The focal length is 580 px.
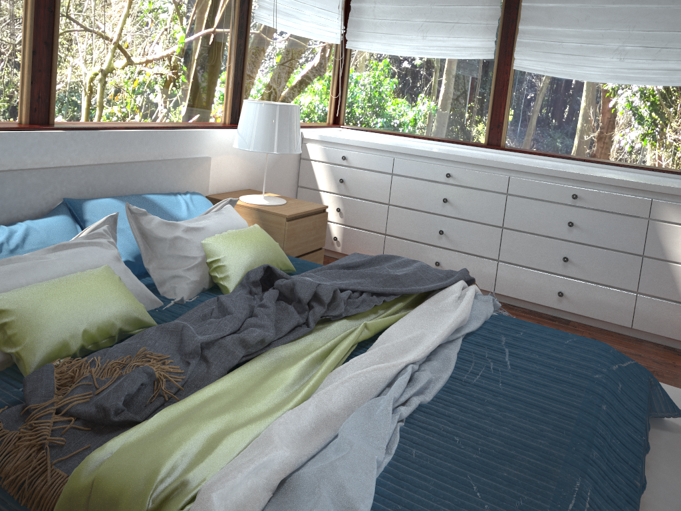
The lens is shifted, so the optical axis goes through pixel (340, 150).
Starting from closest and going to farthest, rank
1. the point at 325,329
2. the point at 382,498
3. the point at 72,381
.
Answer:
the point at 382,498
the point at 72,381
the point at 325,329

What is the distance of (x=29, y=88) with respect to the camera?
8.40ft

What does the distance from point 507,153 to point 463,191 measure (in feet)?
2.11

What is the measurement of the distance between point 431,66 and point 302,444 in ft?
11.5

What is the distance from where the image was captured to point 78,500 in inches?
47.3

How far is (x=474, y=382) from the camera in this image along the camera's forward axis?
1.91m

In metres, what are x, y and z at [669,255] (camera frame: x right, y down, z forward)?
(1.79, 0.57, 3.15)

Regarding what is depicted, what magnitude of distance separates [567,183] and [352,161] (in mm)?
1431

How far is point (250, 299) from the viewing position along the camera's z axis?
211 centimetres

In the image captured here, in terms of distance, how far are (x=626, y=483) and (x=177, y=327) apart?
4.43 ft

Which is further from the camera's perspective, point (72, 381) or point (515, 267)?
point (515, 267)

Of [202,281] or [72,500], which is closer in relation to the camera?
[72,500]

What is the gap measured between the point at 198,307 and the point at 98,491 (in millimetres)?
907

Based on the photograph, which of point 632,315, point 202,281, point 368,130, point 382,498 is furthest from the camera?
point 368,130

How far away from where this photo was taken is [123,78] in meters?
3.01

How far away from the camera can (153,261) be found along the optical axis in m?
2.44

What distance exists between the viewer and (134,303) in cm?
199

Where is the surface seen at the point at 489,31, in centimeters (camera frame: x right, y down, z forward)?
(108, -86, 419)

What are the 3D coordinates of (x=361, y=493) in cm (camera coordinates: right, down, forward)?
(4, 72, 122)

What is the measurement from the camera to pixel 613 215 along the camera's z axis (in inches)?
129

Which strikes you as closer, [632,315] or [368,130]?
[632,315]

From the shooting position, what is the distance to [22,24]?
2517mm

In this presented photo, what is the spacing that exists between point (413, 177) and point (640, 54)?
1.66 meters
